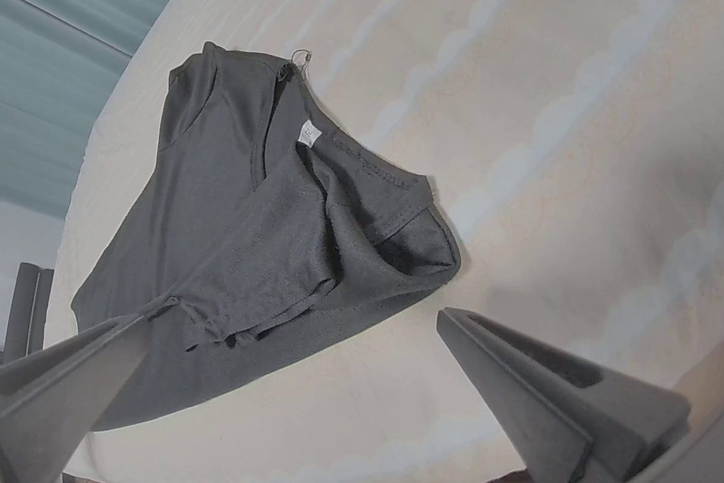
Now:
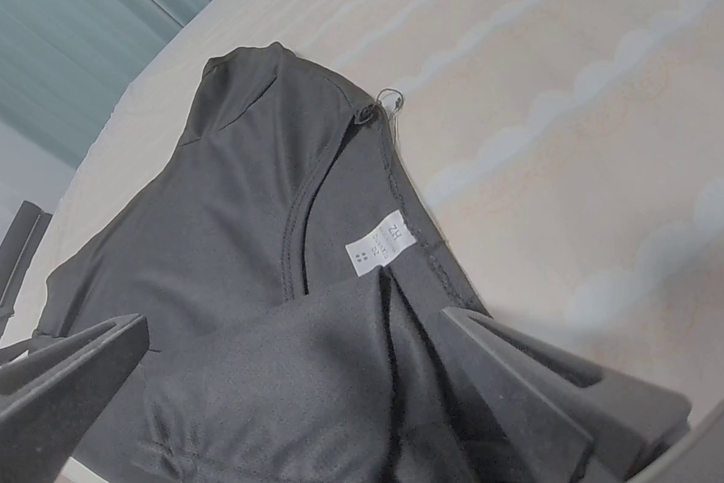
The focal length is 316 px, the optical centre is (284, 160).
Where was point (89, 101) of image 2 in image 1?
[59, 149]
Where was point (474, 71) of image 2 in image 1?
[365, 61]
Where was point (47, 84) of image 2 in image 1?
[15, 143]
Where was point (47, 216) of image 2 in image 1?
[47, 271]
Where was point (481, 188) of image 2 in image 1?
[376, 151]
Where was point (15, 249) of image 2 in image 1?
[26, 311]
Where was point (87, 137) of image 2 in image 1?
[66, 185]
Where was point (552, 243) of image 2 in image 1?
[427, 179]
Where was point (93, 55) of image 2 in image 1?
[53, 104]
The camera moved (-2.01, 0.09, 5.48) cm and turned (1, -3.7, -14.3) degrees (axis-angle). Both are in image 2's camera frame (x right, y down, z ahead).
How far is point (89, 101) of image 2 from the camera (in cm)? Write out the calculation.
Same point in image 1: (59, 149)
Lens distortion: too large to triangulate
Estimated depth ≈ 194.2 cm
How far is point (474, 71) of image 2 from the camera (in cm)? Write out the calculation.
Same point in image 1: (365, 61)
Lens distortion: too large to triangulate
Estimated depth ≈ 15.8 cm
